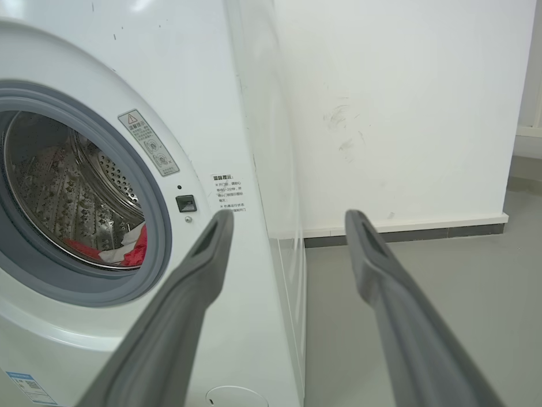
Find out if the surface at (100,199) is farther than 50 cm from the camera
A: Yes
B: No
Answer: A
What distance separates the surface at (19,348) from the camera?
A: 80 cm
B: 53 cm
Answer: B
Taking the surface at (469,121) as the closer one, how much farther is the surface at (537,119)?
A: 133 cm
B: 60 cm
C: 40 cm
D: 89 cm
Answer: C
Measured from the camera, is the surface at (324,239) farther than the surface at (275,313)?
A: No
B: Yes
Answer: B
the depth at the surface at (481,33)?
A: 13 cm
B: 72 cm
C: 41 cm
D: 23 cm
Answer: B
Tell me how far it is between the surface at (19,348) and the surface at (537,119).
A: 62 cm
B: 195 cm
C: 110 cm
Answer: B
